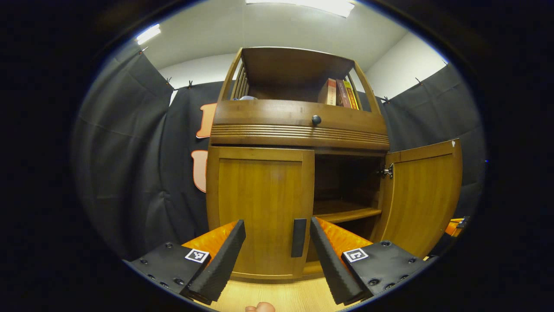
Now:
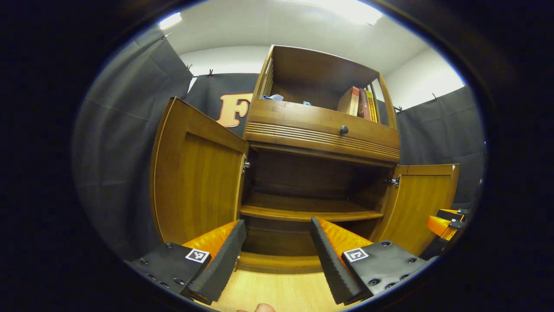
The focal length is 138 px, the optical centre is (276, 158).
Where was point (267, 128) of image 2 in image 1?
[232, 129]
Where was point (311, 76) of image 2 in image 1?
[286, 75]
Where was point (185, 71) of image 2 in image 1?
[165, 84]
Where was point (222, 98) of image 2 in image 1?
[202, 108]
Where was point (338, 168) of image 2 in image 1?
[326, 166]
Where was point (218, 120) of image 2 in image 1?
[199, 131]
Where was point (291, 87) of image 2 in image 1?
[269, 90]
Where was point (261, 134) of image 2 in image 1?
[226, 135]
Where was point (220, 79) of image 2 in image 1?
[199, 90]
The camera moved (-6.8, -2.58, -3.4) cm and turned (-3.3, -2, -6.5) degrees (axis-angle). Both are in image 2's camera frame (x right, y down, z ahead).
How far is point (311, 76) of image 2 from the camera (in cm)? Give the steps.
Same point in image 1: (286, 75)
Lens distortion: too large to triangulate
Estimated depth: about 68.1 cm
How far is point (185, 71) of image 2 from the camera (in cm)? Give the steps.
Same point in image 1: (165, 84)
Lens distortion: too large to triangulate
Estimated depth: about 75.1 cm
